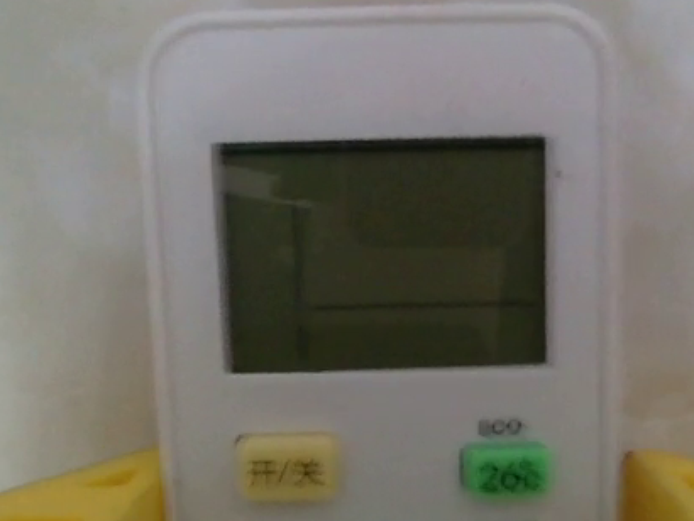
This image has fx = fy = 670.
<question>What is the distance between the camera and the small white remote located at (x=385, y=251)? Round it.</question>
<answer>8 cm</answer>
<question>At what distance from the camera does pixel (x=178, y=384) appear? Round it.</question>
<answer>8 cm</answer>
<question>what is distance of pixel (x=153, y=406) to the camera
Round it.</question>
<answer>10 cm</answer>
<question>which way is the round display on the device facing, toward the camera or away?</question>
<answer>It faces the camera, but the display is rectangular, not round.</answer>
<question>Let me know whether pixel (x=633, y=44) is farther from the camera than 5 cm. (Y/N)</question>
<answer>Y</answer>
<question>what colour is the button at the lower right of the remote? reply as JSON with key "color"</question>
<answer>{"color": "green"}</answer>
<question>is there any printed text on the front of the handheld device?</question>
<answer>yes, there is</answer>
